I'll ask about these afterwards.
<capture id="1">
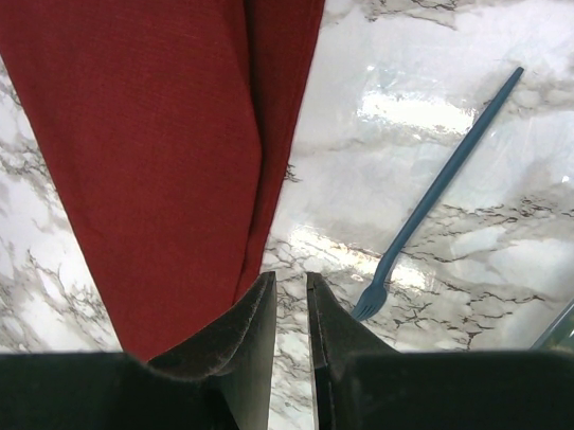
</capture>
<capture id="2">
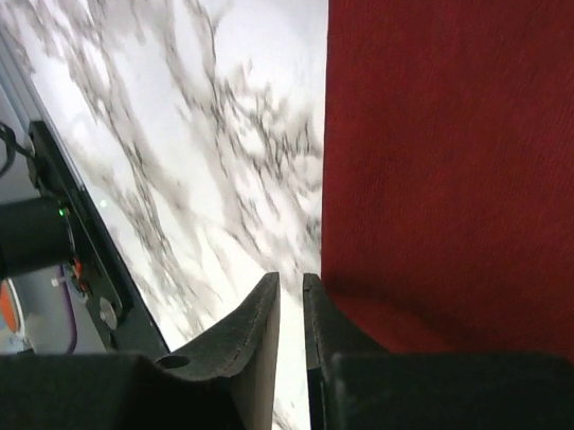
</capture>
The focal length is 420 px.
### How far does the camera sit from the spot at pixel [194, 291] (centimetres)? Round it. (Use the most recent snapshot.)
Close to 26 centimeters.

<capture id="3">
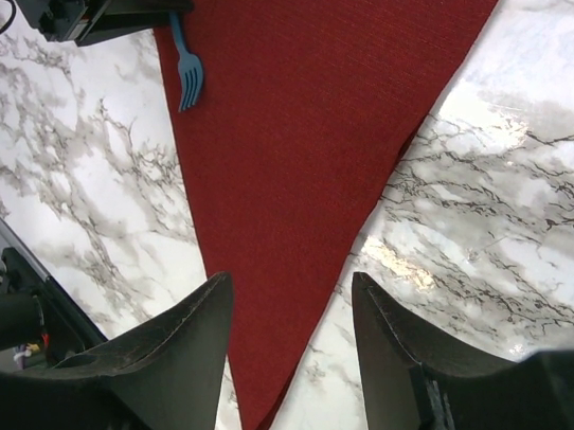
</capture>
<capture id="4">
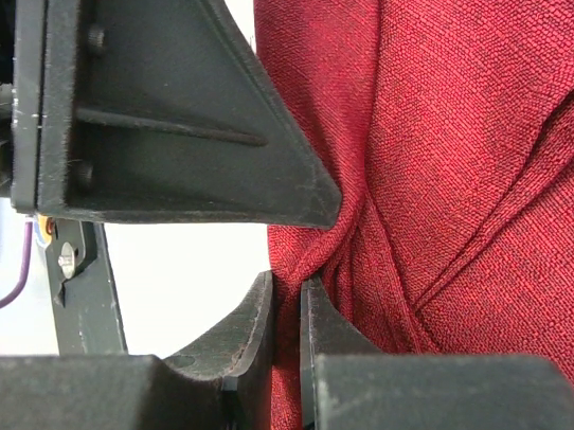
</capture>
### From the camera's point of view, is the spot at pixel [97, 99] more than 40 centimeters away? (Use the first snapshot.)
No.

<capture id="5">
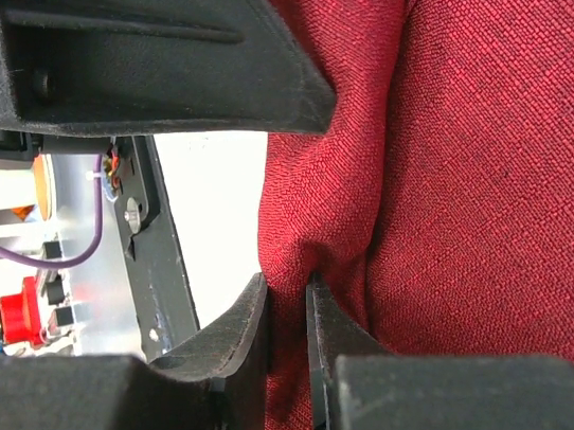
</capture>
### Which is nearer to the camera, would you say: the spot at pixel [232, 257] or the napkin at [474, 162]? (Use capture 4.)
The napkin at [474, 162], it seems.

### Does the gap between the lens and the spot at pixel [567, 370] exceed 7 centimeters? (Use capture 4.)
Yes.

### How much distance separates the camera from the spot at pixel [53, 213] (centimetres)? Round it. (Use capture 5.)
About 68 centimeters from the camera.

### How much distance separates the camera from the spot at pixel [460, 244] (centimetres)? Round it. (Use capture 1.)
The depth is 22 centimeters.

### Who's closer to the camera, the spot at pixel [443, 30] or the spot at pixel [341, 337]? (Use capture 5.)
The spot at pixel [341, 337], by the look of it.

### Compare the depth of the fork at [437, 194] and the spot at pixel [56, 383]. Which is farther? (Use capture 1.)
Farther: the fork at [437, 194]

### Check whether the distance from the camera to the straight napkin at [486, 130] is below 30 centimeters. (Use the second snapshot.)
Yes.

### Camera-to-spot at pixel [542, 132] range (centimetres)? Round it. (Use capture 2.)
The depth is 10 centimeters.

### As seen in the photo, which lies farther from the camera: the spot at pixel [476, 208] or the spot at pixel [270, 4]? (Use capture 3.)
The spot at pixel [270, 4] is further away.

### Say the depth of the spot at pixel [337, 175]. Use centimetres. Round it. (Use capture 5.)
The spot at pixel [337, 175] sits about 12 centimeters away.

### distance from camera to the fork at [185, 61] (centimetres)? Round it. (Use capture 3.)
34 centimeters from the camera.

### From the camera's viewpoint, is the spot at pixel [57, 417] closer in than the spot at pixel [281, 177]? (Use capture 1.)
Yes.

